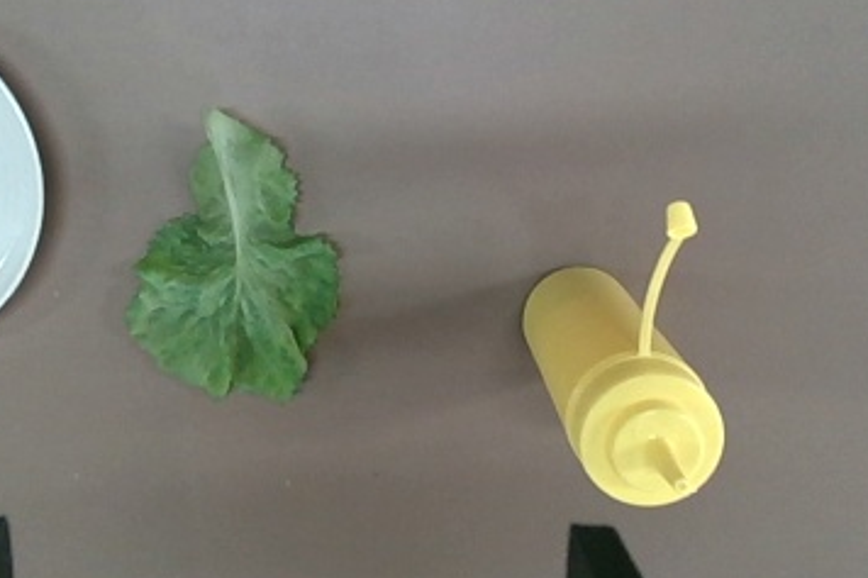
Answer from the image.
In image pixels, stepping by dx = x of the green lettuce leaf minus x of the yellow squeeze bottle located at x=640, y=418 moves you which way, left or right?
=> Left.
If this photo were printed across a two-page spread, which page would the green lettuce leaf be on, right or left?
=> Left.
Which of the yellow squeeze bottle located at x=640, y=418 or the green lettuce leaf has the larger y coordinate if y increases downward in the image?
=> The yellow squeeze bottle.
